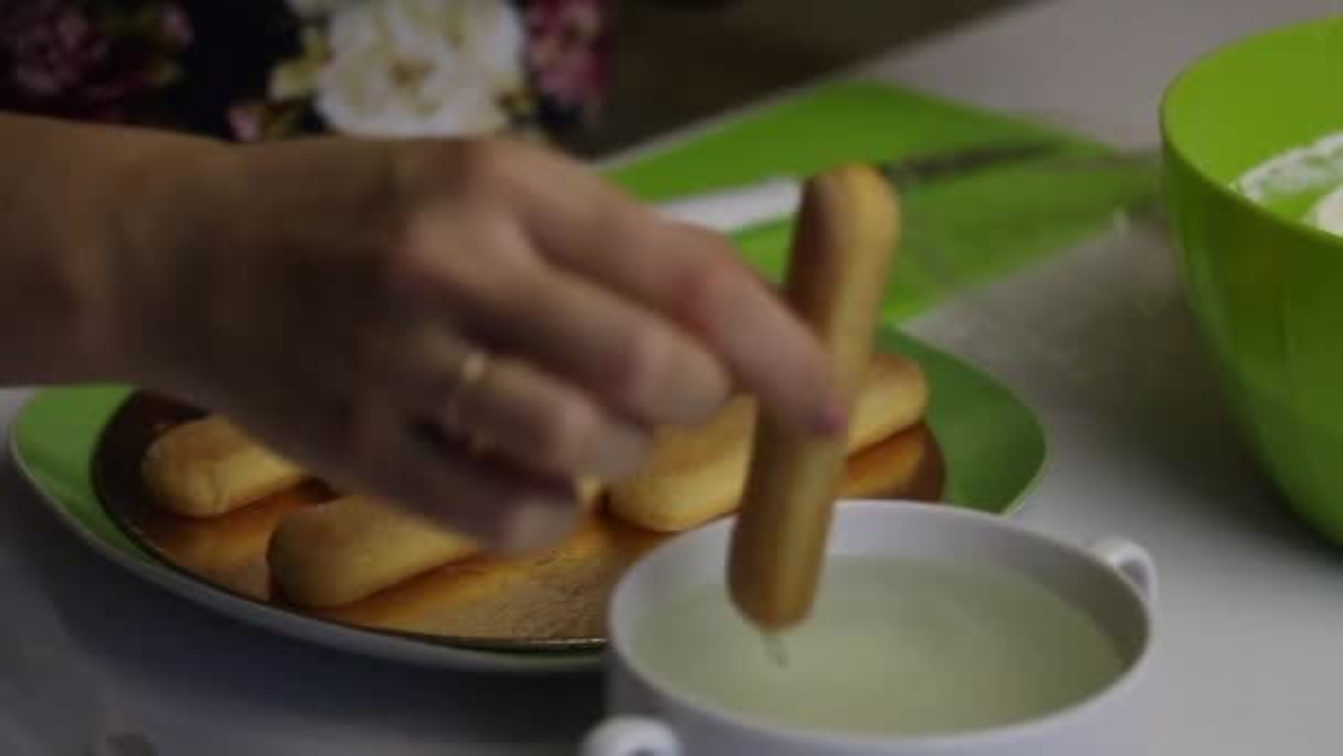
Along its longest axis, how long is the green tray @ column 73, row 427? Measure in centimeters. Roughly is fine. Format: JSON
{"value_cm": 26}
